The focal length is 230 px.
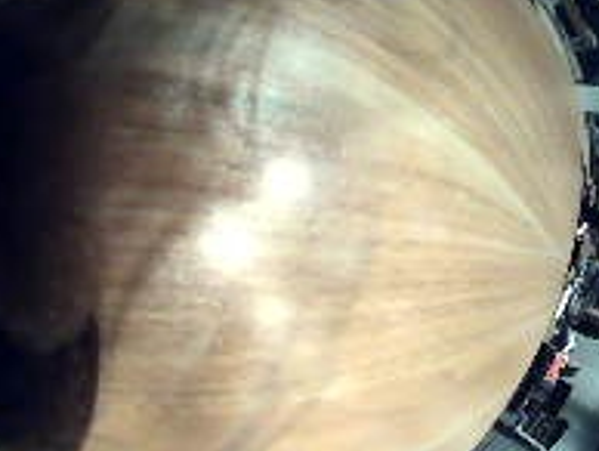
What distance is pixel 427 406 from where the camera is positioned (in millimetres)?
70

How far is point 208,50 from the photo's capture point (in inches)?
1.23

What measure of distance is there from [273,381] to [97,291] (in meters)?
0.04

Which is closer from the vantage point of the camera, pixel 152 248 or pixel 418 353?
pixel 152 248

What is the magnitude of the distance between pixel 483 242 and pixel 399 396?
5.8 cm

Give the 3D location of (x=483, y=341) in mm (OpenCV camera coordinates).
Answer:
(83, 49, 78)

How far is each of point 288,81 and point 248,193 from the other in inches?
0.81

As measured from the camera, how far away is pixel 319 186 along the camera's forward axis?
0.04 meters

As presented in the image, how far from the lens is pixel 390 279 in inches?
1.96

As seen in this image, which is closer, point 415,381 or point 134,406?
point 134,406

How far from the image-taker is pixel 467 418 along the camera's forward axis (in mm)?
101

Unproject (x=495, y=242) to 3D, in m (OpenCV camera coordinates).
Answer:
(0.070, 0.004, 0.067)

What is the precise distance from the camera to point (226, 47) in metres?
0.03

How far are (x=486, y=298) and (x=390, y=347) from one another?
5.1 cm

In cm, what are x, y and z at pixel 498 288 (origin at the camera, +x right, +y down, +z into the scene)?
(8.3, 2.4, 7.4)

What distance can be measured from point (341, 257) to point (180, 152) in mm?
34

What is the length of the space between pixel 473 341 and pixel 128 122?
0.12m

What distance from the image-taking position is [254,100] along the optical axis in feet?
0.12

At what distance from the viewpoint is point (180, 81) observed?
0.100 ft

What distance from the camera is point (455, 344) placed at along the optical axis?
0.07 m
